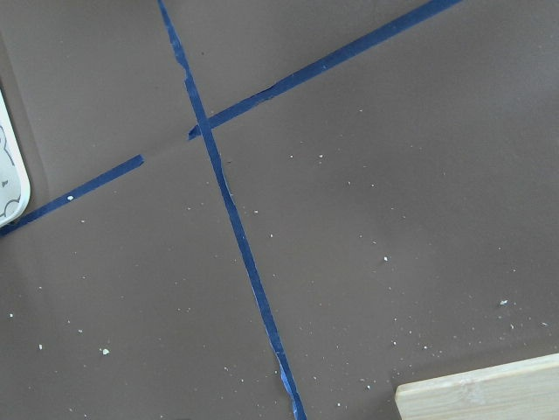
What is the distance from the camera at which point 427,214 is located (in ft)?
0.933

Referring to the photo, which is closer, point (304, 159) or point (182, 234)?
point (304, 159)

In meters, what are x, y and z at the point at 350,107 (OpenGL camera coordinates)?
(0.052, 0.075, -0.300)

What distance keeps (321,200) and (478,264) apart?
0.118 m

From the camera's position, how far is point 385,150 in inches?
11.50

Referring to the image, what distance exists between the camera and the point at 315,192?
31.4 centimetres

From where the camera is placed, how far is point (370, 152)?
0.296m

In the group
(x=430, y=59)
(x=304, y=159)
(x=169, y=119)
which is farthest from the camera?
(x=169, y=119)

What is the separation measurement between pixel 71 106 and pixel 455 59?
35.3cm

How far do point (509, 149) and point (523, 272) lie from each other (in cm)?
8.1

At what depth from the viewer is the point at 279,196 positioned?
326 mm

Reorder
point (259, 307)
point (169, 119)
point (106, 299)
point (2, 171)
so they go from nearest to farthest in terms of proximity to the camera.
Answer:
point (259, 307) < point (169, 119) < point (106, 299) < point (2, 171)

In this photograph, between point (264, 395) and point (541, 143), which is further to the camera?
point (264, 395)

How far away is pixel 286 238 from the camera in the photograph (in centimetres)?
32.6

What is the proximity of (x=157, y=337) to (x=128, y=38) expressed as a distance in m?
0.280

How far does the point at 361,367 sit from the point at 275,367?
7.2cm

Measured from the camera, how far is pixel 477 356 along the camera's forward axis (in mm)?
277

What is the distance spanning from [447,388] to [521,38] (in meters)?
0.233

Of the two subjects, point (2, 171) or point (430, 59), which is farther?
point (2, 171)

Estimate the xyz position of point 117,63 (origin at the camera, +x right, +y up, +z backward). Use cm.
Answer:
(-15.3, 13.6, -37.9)

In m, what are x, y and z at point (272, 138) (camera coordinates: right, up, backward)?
(-0.007, 0.056, -0.325)

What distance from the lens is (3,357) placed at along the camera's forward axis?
46.9 centimetres

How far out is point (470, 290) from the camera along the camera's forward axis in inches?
10.90
